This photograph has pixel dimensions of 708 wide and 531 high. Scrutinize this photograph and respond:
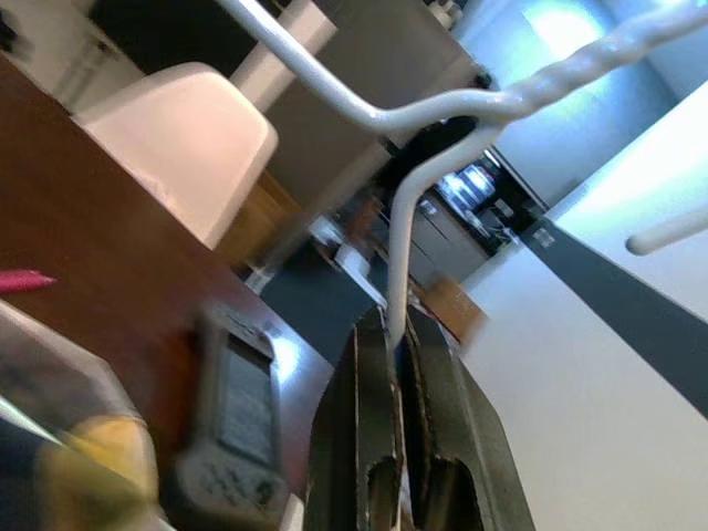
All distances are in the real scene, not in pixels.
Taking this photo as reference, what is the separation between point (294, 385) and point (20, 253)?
0.956 feet

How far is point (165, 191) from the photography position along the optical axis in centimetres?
113.1

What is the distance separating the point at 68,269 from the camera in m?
0.39

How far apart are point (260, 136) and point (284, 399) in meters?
0.82

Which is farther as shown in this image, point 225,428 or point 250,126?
point 250,126

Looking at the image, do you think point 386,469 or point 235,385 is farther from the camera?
point 235,385

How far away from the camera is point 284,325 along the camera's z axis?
608 millimetres

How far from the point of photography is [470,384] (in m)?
0.08

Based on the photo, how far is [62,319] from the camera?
35.0 centimetres

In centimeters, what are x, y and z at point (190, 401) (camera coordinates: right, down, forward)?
(-14.1, 12.6, 39.3)

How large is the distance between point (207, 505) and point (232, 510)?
2.0 centimetres

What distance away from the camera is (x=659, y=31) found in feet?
0.24

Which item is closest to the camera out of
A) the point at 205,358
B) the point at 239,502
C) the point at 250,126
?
the point at 239,502

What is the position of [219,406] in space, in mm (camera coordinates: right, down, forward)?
(-106, 120, 359)

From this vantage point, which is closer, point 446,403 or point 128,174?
point 446,403

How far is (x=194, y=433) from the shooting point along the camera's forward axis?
331 mm

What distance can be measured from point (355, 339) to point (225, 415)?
30.8 centimetres

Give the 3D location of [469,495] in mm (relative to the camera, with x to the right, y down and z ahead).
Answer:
(16, 33, 63)

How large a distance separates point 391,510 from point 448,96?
66mm

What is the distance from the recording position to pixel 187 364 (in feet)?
1.39

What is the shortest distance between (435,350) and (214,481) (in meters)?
0.28

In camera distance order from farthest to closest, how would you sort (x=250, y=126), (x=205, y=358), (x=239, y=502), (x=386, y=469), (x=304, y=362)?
(x=250, y=126) → (x=304, y=362) → (x=205, y=358) → (x=239, y=502) → (x=386, y=469)

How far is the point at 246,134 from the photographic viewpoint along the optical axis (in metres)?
1.14
